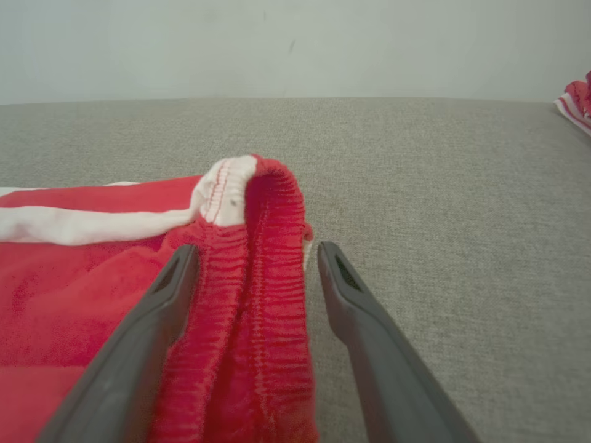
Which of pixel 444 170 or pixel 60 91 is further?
pixel 60 91

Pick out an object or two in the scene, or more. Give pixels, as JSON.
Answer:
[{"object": "elastic waistband", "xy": [255, 296]}]

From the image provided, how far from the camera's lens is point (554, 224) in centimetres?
16.7

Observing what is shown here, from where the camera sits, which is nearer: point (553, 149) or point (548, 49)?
point (553, 149)

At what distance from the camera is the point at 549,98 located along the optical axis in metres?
0.423

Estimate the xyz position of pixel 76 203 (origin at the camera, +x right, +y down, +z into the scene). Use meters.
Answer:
(-0.108, -0.009, 0.140)

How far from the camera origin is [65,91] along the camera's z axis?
1.608 feet

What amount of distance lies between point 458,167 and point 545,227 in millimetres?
60

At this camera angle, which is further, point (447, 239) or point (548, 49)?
point (548, 49)

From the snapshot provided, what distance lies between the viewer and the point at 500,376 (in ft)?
0.371

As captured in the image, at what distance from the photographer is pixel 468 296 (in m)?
0.136

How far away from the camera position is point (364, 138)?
0.236m

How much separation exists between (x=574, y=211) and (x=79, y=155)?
317mm

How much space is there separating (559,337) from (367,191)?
0.364 ft

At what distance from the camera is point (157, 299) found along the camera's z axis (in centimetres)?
7.8

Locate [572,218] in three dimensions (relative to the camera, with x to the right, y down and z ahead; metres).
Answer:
(0.146, -0.001, 0.169)

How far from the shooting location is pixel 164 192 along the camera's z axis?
142 millimetres

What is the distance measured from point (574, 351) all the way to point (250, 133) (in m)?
0.225
